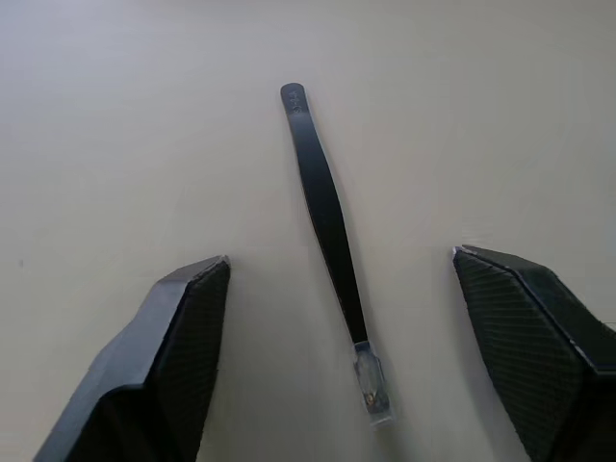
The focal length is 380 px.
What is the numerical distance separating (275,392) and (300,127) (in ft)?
0.268

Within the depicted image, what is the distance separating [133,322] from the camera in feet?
0.214

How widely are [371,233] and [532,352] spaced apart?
5.3 centimetres

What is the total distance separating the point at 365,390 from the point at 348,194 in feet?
0.184

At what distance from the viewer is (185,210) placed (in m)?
0.113

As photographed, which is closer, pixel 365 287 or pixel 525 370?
pixel 525 370

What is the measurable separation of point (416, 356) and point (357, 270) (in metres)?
0.027

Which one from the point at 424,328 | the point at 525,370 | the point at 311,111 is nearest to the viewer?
the point at 525,370

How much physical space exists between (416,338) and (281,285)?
0.037 metres

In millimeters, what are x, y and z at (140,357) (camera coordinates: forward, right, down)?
(60, -27, 21)

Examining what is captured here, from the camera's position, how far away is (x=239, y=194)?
0.116 metres

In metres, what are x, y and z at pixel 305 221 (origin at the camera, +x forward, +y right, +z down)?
(0.113, -0.001, -0.002)

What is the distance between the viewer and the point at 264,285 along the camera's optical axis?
0.103m

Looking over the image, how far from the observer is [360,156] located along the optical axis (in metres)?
0.124

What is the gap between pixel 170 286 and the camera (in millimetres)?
73

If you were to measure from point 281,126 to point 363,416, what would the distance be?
92mm

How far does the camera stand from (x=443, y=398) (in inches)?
3.50

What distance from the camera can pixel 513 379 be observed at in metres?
0.074

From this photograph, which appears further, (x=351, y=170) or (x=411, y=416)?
(x=351, y=170)

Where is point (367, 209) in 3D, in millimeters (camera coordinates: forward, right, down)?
(114, 18, -6)

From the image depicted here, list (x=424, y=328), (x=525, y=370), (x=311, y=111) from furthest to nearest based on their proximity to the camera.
1. (x=311, y=111)
2. (x=424, y=328)
3. (x=525, y=370)

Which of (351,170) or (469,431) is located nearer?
(469,431)

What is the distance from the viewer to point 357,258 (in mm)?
107
